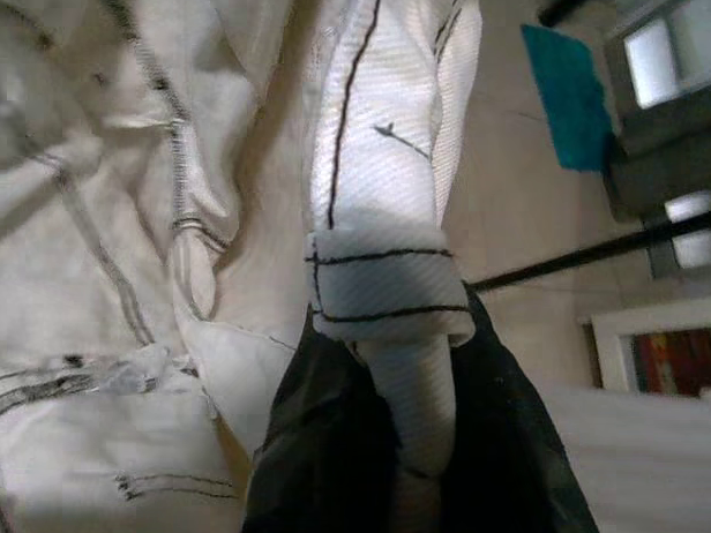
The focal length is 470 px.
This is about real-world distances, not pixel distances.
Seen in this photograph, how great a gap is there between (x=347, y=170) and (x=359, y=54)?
0.055ft

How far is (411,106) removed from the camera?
0.066 metres

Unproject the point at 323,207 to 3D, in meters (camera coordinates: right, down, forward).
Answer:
(-0.004, -0.008, 0.061)

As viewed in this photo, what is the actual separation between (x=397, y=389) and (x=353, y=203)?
24mm

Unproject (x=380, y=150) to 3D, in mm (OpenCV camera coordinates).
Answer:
(3, -16, 63)

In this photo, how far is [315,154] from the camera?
0.063 metres

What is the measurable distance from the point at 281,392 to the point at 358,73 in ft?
0.150

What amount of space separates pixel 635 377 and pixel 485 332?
117.3cm

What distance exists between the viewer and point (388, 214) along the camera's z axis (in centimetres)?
6.0

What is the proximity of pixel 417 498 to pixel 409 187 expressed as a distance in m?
0.040

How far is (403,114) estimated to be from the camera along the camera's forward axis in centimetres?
6.5

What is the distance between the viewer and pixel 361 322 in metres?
0.058

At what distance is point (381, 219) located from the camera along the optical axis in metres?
0.060

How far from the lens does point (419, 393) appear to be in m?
0.058

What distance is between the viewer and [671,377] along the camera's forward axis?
1.018 meters

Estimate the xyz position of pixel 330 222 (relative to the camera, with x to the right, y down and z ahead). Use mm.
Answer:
(-3, -6, 60)

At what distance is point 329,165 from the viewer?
0.062 m
